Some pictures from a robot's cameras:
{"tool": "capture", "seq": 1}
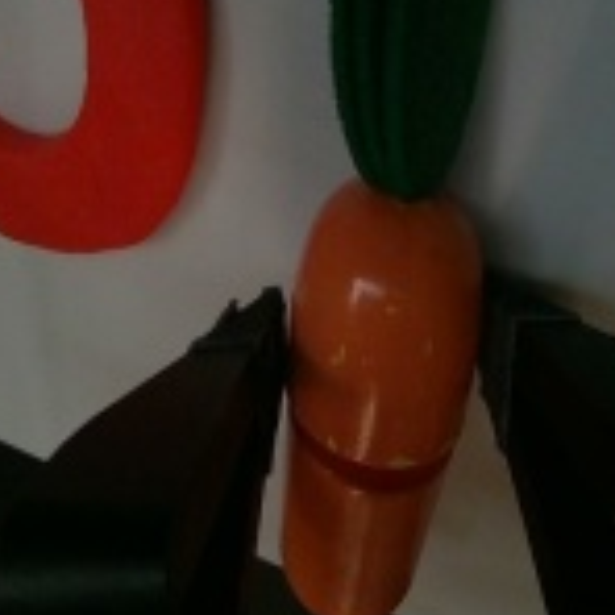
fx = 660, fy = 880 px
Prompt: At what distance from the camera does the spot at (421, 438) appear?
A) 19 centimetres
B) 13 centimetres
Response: B

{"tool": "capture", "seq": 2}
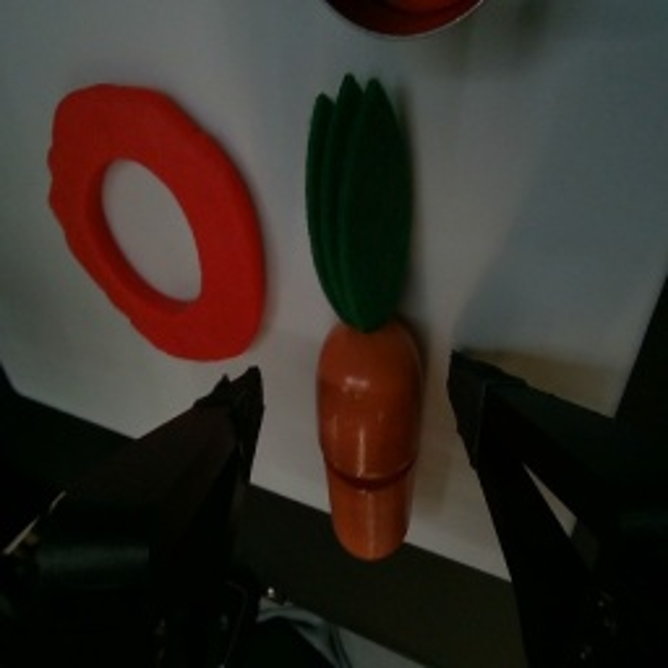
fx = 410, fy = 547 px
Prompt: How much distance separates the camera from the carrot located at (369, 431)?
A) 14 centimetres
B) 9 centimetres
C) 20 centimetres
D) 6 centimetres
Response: A

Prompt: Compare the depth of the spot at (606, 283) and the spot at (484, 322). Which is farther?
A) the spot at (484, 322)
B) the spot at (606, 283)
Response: A

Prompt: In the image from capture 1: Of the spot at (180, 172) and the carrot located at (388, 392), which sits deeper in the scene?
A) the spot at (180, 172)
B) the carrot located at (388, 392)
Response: A

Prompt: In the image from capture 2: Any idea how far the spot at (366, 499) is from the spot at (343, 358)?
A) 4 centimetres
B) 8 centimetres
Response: A

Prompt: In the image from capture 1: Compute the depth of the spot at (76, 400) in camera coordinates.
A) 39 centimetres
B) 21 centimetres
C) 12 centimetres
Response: B

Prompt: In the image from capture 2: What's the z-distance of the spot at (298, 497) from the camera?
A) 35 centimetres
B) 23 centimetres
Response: B

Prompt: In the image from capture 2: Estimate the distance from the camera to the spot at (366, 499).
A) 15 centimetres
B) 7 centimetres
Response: A

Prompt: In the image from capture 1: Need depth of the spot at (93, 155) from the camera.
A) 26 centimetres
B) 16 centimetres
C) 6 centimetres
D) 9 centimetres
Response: B

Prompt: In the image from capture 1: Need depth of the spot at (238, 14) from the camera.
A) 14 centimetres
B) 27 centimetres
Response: A

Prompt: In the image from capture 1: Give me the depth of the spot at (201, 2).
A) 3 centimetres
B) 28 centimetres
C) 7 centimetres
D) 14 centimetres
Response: D

